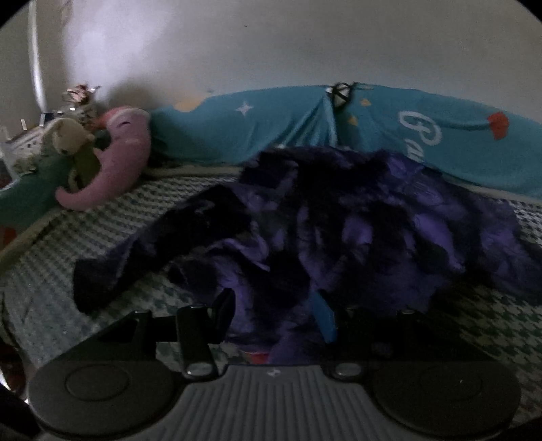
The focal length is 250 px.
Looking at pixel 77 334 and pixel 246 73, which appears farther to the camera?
pixel 246 73

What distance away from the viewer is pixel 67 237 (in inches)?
16.15

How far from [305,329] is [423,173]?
28.1 cm

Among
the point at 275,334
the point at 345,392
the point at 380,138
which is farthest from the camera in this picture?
the point at 380,138

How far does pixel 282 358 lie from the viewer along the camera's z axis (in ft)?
0.515

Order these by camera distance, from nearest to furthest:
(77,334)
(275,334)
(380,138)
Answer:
(275,334) < (77,334) < (380,138)

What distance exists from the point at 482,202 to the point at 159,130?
0.740m

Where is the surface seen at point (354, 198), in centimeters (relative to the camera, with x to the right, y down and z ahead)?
(11.2, -4.9, 33.1)

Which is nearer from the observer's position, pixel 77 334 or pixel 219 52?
pixel 77 334

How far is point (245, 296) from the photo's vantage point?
0.232m

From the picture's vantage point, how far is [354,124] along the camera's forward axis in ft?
1.368

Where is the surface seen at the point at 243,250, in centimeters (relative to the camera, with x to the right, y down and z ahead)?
(-3.3, 1.8, 28.9)

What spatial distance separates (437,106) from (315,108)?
0.237 meters

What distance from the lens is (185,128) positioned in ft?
1.851

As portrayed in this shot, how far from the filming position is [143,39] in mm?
537

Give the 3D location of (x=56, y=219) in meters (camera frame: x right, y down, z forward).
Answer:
(-0.531, -0.035, 0.451)

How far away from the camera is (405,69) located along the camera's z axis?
38.9 centimetres

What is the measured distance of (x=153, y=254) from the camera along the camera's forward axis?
0.309m

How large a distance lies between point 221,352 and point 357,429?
0.202m

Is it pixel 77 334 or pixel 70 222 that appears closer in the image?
pixel 77 334

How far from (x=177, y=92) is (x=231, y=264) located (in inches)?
24.10

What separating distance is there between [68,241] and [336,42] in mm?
704

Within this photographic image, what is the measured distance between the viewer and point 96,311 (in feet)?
0.851
